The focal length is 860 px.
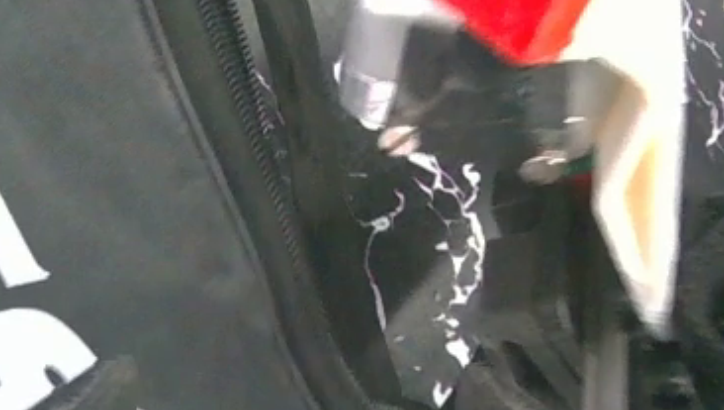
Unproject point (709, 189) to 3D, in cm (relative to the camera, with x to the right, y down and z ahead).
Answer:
(13.6, -0.6, 34.7)

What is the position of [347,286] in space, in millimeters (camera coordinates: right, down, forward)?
(-6, 29, 303)

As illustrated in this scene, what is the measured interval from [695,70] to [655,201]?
22.4cm

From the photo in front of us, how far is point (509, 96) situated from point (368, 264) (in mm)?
193

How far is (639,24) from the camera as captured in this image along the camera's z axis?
11.2cm

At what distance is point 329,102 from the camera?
0.948ft

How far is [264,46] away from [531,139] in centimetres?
17.3

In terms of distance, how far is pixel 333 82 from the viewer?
0.946 ft

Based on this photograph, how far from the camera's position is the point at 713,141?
1.129ft

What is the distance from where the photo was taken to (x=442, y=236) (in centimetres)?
31.1

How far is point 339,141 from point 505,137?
0.573ft

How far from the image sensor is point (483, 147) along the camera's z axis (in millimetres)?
122

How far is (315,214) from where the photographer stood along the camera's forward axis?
294 millimetres

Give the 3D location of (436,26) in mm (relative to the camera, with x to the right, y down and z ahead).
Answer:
(9, -22, 111)

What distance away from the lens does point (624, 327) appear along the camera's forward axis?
0.14 metres

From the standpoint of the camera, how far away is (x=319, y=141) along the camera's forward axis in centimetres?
29.0
